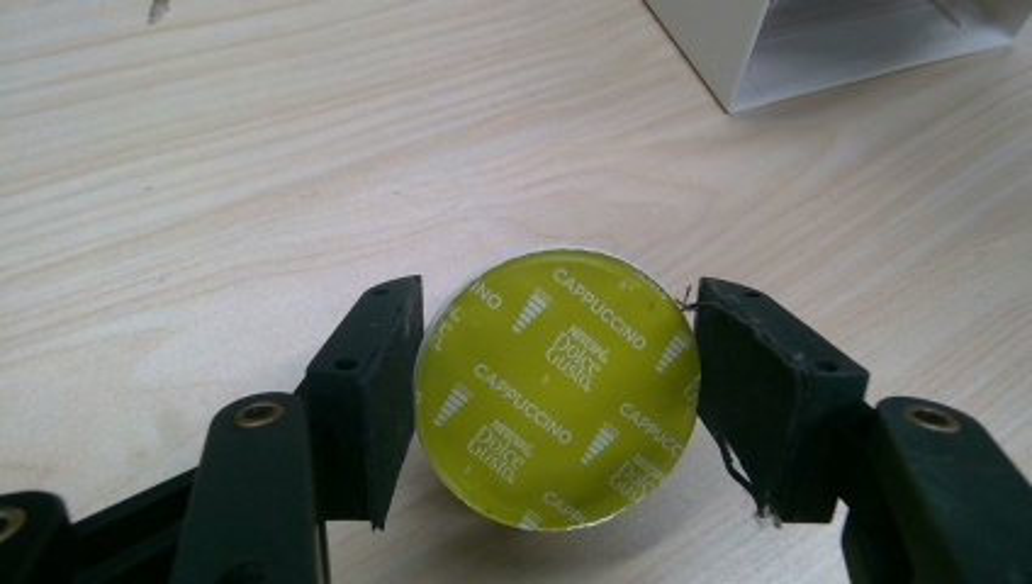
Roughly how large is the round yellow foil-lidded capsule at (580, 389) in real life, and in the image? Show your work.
True size ≈ 4.7 cm
Edges: (417, 389), (697, 389)
Size in pixels = 697 − 417 = 280 px
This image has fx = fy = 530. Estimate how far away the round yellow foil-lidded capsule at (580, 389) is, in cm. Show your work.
Distance = focal length × true size ÷ size in pixels = 530 × 4.7 ÷ 280 = 8.9 cm
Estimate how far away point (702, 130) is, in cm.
17.4
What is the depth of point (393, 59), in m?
0.18
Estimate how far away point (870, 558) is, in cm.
6.3
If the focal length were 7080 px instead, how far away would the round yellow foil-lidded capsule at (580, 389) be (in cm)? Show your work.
Distance = focal length × true size ÷ size in pixels = 7080 × 4.7 ÷ 280 = 118.8 cm
